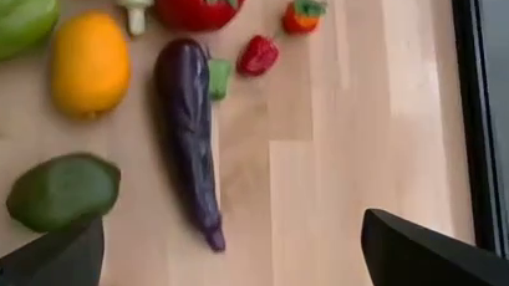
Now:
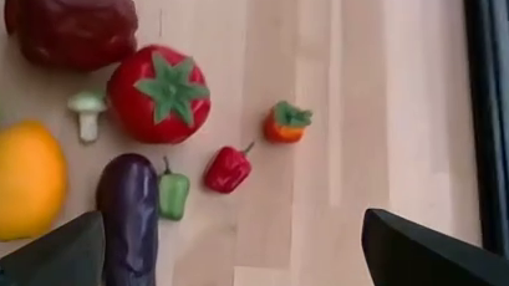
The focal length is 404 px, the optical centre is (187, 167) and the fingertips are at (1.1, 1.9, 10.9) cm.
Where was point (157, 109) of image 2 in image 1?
out of view
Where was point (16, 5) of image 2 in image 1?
out of view
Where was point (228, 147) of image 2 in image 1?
[258, 35]
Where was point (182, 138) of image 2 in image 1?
[225, 24]
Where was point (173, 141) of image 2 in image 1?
[218, 26]
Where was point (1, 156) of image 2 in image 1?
[80, 37]
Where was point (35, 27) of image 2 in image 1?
out of view
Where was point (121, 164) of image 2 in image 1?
[175, 47]
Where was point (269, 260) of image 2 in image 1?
[296, 134]
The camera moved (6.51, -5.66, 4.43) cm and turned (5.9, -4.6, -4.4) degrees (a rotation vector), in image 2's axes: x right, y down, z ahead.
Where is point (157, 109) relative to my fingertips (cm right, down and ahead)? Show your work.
Match in image 1: out of view, so can't triangulate
Depth ≈ 25.2 cm
Right of the camera = (x - centre x) * depth / focal length = (157 - 187) * 25.2 / 404 = -1.9 cm
Down from the camera = (y - centre y) * depth / focal length = (109 - 167) * 25.2 / 404 = -3.6 cm
Offset = (right, down, depth) - fingertips = (-1.9, -3.6, 25.2) - (1.1, 1.9, 10.9) = (-3.0, -5.5, 14.3) cm
Between the fingers? no
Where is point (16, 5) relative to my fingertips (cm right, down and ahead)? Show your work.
Match in image 1: out of view, so can't triangulate
Depth ≈ 24.4 cm
Right of the camera = (x - centre x) * depth / focal length = (16 - 187) * 24.4 / 404 = -10.3 cm
Down from the camera = (y - centre y) * depth / focal length = (5 - 167) * 24.4 / 404 = -9.8 cm
Offset = (right, down, depth) - fingertips = (-10.3, -9.8, 24.4) - (1.1, 1.9, 10.9) = (-11.4, -11.7, 13.5) cm
Between the fingers? no
